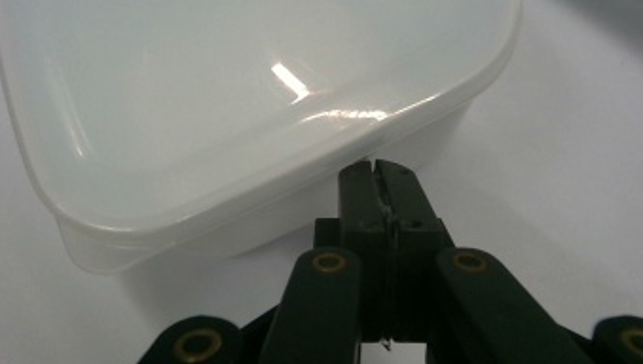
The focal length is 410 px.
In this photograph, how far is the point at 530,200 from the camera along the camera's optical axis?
0.144 meters

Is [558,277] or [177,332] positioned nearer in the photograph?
[177,332]

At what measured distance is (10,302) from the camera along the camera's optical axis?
0.154 metres

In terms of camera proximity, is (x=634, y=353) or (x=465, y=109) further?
(x=465, y=109)

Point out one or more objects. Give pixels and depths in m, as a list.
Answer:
- container (241,88): 0.164 m

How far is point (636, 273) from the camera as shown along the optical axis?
13.3 centimetres

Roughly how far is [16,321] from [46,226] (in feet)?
0.112

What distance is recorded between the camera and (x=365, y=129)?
143 mm

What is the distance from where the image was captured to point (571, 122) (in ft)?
0.496

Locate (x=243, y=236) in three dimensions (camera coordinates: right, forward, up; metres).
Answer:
(-0.028, 0.150, -0.019)

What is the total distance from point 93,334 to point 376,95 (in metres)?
0.132

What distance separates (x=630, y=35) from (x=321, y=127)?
0.132m

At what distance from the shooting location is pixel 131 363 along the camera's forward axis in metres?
0.143

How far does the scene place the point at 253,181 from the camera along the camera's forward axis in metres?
0.138

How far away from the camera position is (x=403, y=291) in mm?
77

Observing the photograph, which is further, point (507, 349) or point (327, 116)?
point (327, 116)

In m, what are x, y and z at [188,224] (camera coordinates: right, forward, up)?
(-0.046, 0.146, -0.015)

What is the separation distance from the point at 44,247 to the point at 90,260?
2.1 cm
